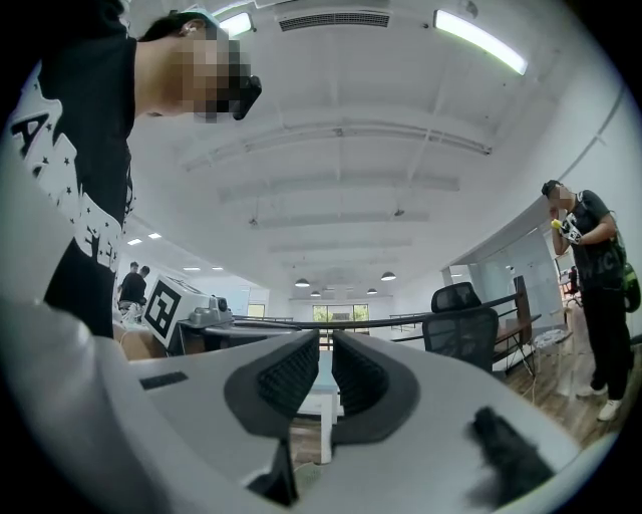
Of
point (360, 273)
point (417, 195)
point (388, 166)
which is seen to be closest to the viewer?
point (388, 166)

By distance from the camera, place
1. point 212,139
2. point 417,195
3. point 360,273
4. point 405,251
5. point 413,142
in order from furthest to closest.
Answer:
point 360,273
point 405,251
point 417,195
point 413,142
point 212,139

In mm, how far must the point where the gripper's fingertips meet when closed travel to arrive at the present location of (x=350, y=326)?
1594

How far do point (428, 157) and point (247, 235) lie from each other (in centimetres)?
512.8

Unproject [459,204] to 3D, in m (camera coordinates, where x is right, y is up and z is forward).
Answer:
(3.150, 1.192, 2.764)

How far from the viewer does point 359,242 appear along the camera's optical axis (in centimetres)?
542.8

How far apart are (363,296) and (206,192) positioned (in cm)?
761.9

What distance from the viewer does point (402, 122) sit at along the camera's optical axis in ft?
5.242

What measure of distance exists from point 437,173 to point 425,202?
3.301ft

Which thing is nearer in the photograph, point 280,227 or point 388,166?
point 388,166

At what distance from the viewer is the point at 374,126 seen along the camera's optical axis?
1691 mm

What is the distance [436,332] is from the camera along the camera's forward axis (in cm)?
86.1

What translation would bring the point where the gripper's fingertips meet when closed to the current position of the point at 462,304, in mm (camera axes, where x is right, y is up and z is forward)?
(912, -279, 660)

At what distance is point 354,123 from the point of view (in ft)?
5.517

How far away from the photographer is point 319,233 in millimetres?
4920

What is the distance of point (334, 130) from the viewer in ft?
6.028

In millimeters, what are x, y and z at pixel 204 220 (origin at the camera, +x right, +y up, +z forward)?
(-2729, 765, 2767)

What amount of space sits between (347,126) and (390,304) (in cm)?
772.9

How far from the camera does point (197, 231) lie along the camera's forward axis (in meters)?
2.613

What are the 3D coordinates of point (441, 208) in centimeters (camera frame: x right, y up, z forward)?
(317.1, 127.7, 345.1)

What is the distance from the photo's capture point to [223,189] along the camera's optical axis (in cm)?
289.6

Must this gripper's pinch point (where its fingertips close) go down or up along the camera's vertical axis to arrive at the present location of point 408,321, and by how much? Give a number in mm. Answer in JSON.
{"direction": "down", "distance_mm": 690}

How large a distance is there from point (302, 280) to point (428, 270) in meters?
4.347

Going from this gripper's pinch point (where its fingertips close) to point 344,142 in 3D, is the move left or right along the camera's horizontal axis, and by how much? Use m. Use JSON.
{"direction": "right", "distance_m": 0.305}

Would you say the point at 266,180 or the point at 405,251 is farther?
the point at 405,251

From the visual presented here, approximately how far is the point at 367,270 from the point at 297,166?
18.339ft
